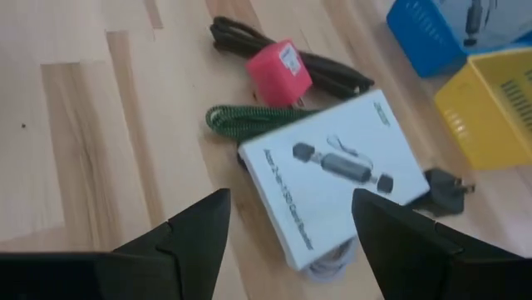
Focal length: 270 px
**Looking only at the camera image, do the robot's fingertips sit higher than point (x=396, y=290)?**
yes

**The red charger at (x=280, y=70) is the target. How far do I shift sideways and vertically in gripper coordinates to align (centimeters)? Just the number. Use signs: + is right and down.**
-0.1, -4.2

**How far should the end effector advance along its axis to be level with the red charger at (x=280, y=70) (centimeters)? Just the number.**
10.7

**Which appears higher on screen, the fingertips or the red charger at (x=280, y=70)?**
the red charger at (x=280, y=70)

